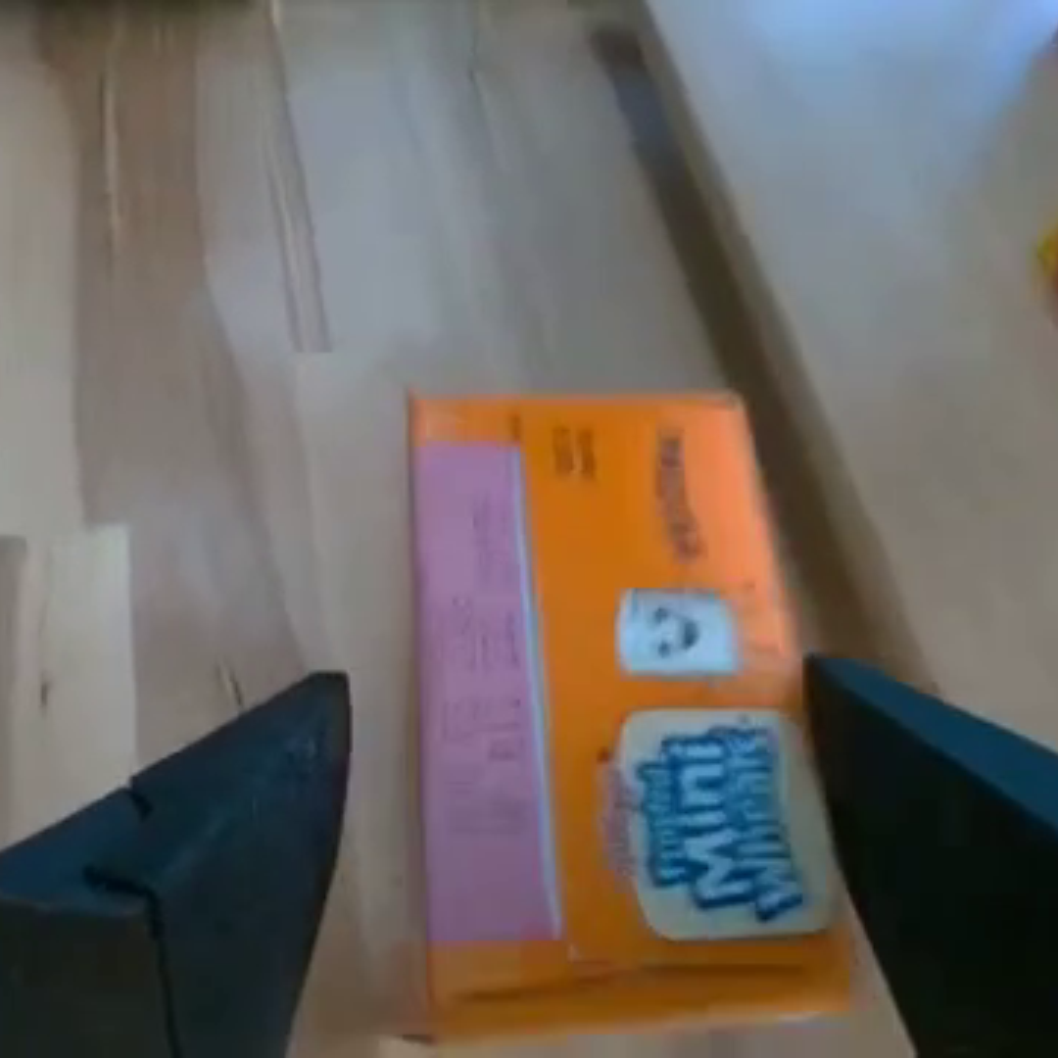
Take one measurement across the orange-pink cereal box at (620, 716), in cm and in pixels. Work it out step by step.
Real span ≈ 4.1 cm
Edges: (418, 719), (806, 715)
Span in pixels = √((806 − 418)² + (719 − 715)²) = 388 px
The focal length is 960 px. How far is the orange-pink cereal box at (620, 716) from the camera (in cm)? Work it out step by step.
Depth = focal length × real span ÷ span in pixels = 960 × 4.1 ÷ 388 = 10.1 cm
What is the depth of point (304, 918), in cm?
8.8
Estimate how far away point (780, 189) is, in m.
0.259
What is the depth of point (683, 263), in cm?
30.4
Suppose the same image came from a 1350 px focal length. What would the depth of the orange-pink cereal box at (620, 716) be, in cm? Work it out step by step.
Depth = focal length × real span ÷ span in pixels = 1350 × 4.1 ÷ 388 = 14.3 cm
